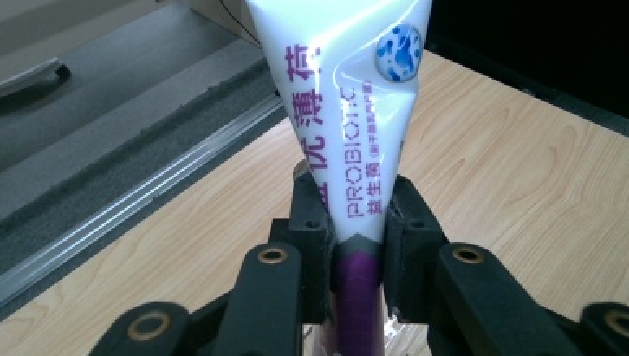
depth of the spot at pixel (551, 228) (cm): 30.4
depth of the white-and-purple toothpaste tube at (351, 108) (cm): 7.9
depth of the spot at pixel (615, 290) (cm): 26.9
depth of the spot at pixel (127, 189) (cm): 112.4
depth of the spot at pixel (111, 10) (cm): 107.3
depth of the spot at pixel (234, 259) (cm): 30.5
